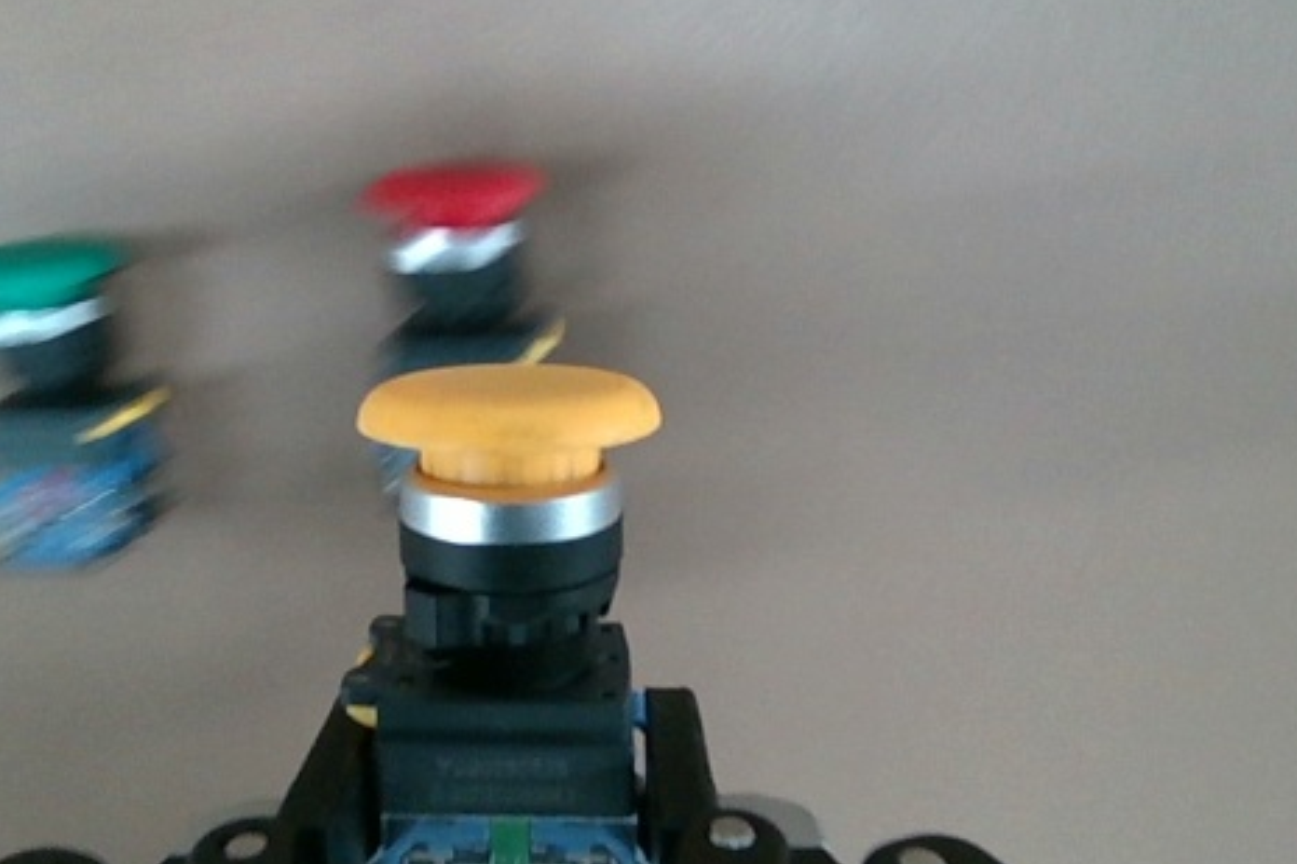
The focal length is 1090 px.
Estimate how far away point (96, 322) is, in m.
0.267
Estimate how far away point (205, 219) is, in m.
0.280
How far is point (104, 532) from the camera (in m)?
0.274
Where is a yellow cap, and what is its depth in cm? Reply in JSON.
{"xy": [496, 429], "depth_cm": 13.3}
